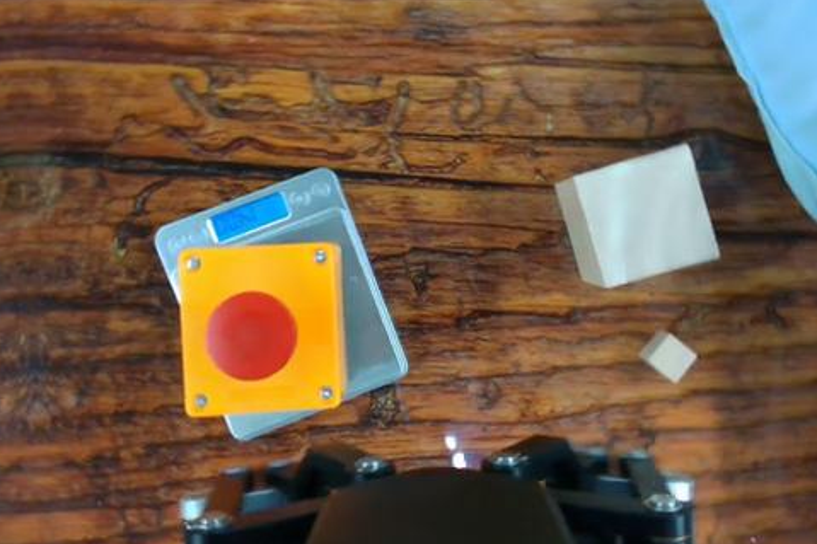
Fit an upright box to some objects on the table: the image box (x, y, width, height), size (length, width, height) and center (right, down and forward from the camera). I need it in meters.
1. large white cube: [556, 145, 164, 143]; [0.065, 0.059, 0.062]; [0.117, -0.028, 0.409] m
2. small wooden cube: [640, 331, 58, 51]; [0.023, 0.020, 0.021]; [0.145, 0.047, 0.432] m

